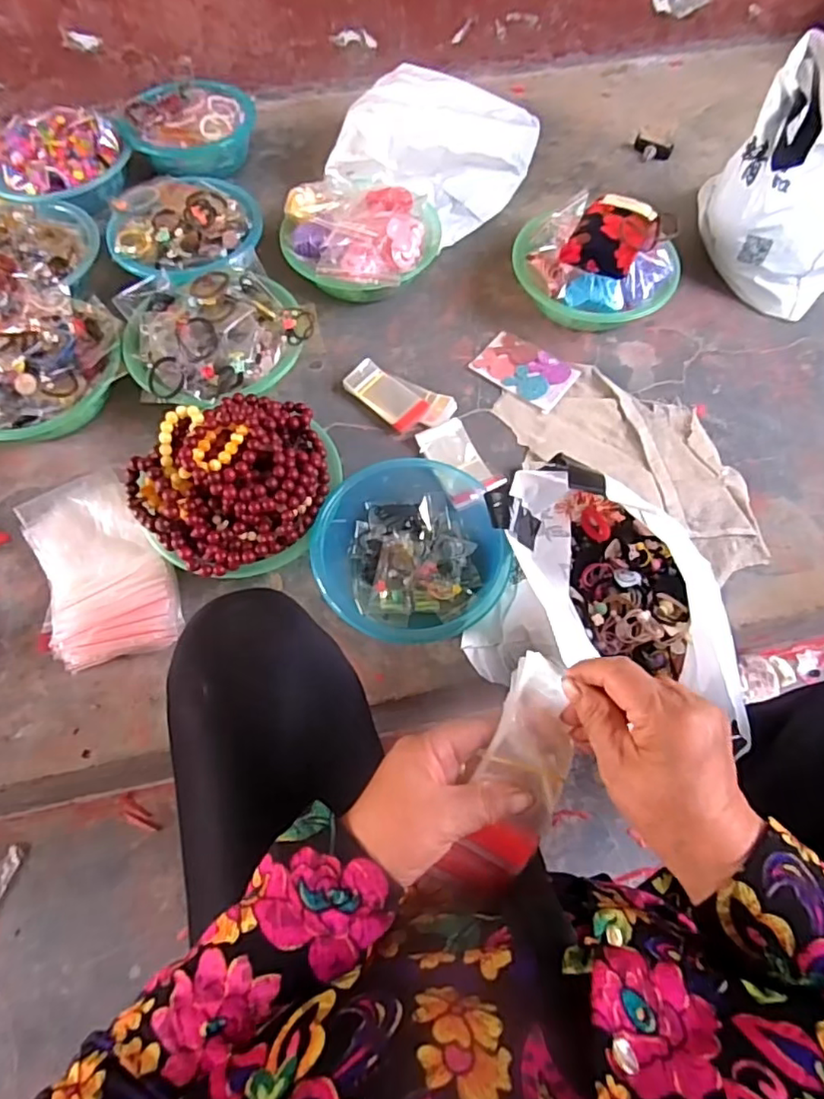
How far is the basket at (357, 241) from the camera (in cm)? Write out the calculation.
Edges: (279, 242), (441, 242)
True span ~ 24.9 cm
Span in pixels = 441 - 279 = 162 px
Focal length ~ 610 px
Depth = focal length * true span / span in pixels = 610 * 24.9 / 162 = 93.8 cm
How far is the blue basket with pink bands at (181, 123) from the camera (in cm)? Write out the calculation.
Edges: (123, 125), (256, 125)
True span ~ 23.4 cm
Span in pixels = 256 - 123 = 133 px
Depth = focal length * true span / span in pixels = 610 * 23.4 / 133 = 107.3 cm
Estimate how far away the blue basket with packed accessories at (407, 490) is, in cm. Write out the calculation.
Edges: (308, 554), (512, 554)
True span ~ 24.4 cm
Span in pixels = 512 - 308 = 204 px
Depth = focal length * true span / span in pixels = 610 * 24.4 / 204 = 73.0 cm
